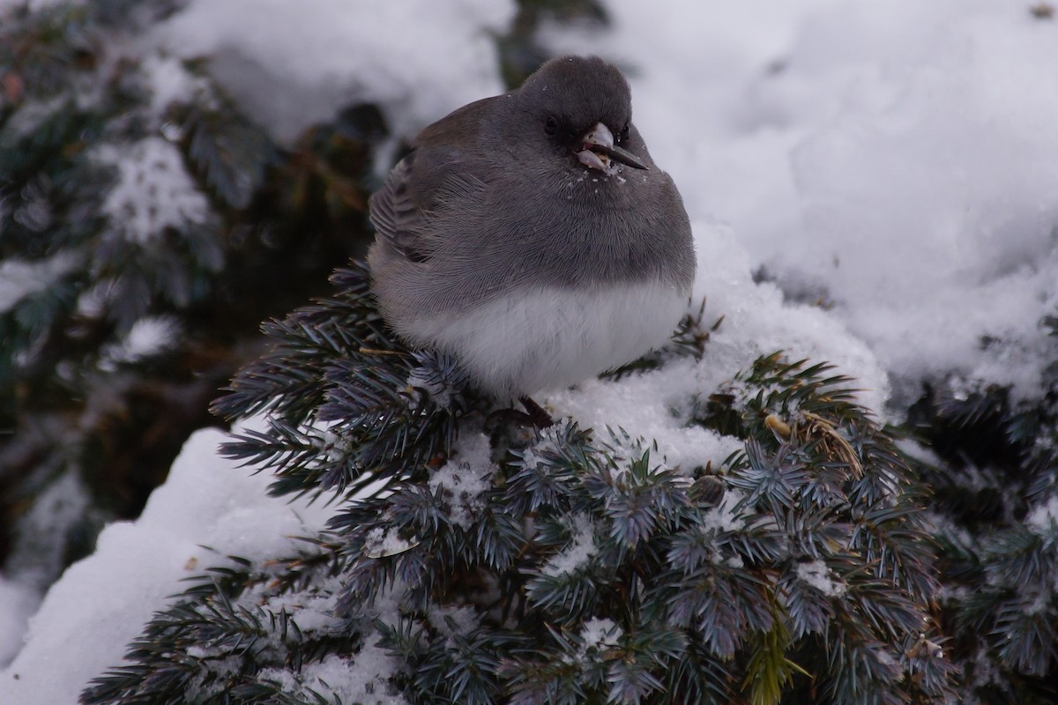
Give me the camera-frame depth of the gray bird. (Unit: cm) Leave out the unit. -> 30.9
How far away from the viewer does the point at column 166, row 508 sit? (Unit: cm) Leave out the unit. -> 31.2
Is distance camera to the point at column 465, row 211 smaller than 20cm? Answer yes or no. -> No
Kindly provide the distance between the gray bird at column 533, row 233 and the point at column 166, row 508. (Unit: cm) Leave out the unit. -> 11.1
